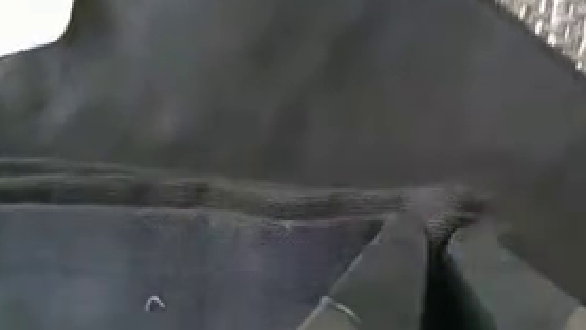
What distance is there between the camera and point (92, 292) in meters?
0.14

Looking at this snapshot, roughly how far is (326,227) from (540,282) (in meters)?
0.05

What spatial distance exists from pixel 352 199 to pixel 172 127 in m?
0.04

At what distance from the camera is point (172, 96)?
0.15 m

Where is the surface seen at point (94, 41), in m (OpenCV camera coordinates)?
(-0.044, -0.028, 0.157)

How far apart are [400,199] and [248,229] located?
2.9cm

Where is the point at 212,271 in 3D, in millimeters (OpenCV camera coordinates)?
(-14, 20, 131)

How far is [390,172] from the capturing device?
0.13m

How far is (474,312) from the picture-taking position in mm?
77

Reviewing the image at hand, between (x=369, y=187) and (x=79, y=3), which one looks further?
(x=79, y=3)

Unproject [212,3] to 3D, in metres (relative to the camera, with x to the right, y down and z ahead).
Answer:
(-0.017, -0.035, 0.150)

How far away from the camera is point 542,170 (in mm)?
131

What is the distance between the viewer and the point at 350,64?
0.14 meters

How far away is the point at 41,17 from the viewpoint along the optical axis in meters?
0.17

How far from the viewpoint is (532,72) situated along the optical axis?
13.7 centimetres

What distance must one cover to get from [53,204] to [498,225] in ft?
0.29

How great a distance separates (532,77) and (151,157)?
0.08 m

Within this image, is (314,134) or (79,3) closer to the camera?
(314,134)

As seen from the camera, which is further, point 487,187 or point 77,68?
point 77,68

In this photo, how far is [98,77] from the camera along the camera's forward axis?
6.02 inches
